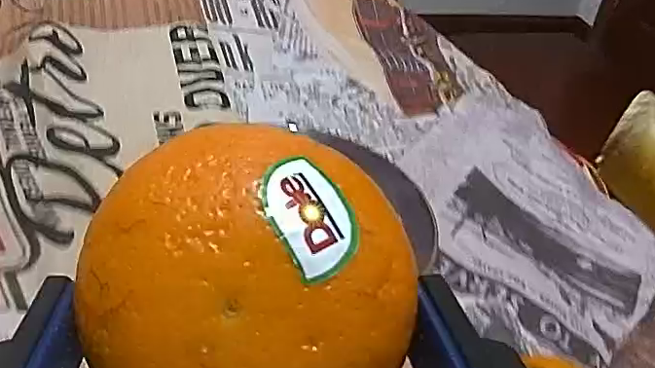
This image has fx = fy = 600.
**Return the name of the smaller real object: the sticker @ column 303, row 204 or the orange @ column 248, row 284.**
The sticker

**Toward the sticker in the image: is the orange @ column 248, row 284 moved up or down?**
Up

